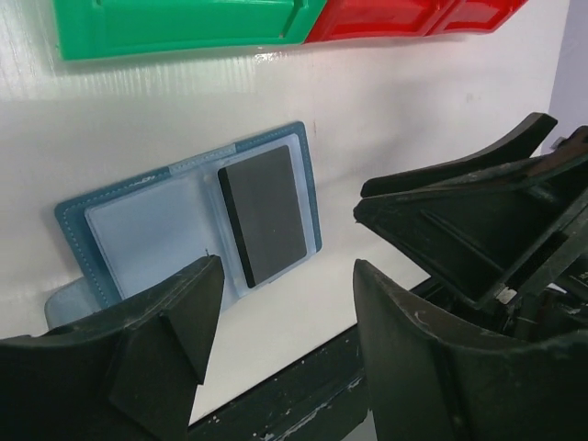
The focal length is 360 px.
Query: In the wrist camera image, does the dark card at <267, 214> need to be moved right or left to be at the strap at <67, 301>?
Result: left
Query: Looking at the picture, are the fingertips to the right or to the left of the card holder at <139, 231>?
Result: right
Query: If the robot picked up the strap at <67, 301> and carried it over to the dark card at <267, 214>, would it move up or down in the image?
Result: up
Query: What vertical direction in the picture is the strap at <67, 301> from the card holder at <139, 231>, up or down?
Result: down
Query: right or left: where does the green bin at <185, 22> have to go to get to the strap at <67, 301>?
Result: left
